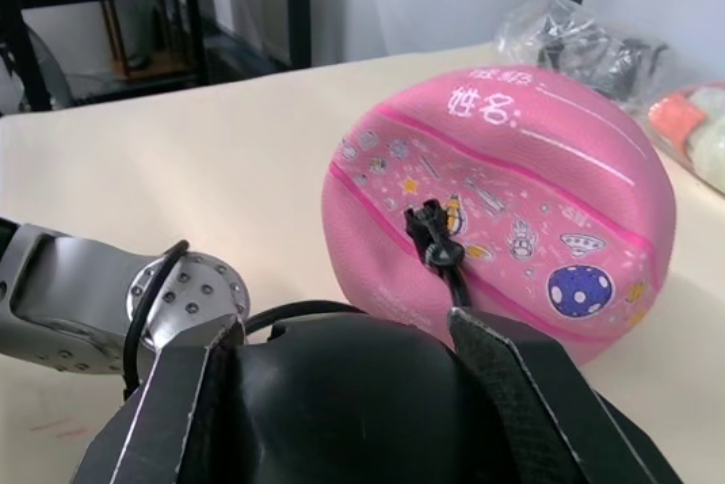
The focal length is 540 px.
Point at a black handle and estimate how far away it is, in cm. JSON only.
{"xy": [346, 435], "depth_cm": 6.9}
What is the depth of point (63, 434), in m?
0.30
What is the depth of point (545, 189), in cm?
22.1
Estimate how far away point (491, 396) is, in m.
0.08
